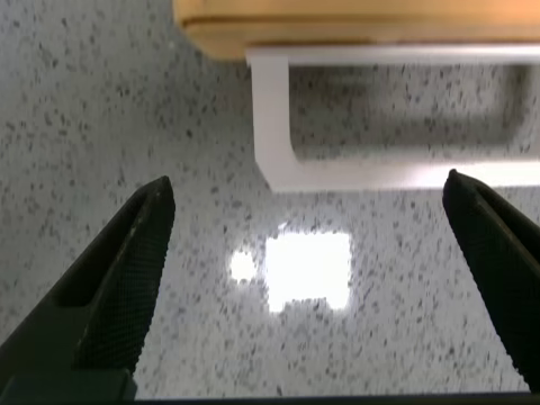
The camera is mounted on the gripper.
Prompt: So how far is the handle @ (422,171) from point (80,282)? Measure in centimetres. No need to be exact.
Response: 13 centimeters

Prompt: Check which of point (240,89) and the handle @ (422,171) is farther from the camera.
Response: point (240,89)

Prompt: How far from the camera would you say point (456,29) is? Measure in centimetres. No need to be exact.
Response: 12 centimeters

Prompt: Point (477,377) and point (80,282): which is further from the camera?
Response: point (477,377)

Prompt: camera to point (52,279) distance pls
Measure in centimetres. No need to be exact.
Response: 20 centimeters

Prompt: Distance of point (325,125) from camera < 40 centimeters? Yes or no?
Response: yes

